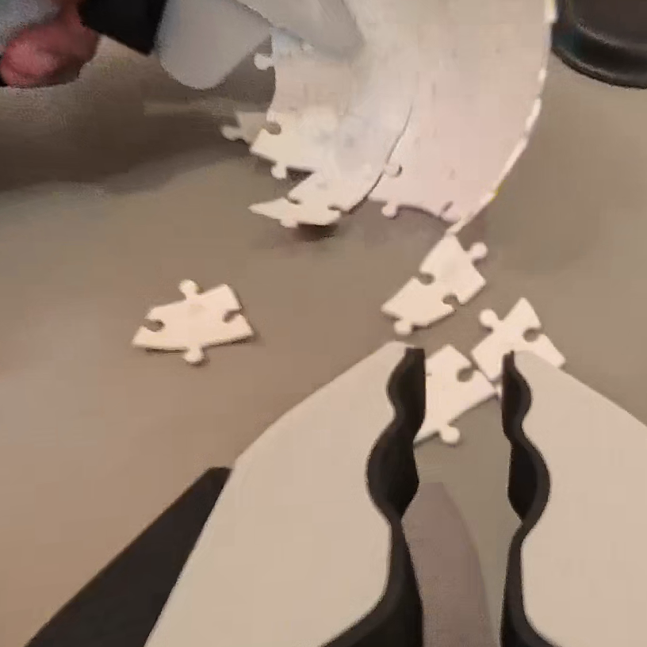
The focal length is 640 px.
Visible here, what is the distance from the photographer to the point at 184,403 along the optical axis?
0.736ft

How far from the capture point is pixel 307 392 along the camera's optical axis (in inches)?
8.47

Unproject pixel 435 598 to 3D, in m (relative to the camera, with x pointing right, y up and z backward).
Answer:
(0.031, -0.077, -0.166)

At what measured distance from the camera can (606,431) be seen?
0.09m

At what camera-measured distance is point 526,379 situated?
10.8 cm

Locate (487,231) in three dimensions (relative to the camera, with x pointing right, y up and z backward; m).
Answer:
(0.063, 0.033, -0.236)

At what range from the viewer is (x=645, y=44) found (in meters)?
0.26

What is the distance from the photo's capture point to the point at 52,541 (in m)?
0.21

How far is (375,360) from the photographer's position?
12.0 cm

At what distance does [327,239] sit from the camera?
0.25m

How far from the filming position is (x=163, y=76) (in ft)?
1.09
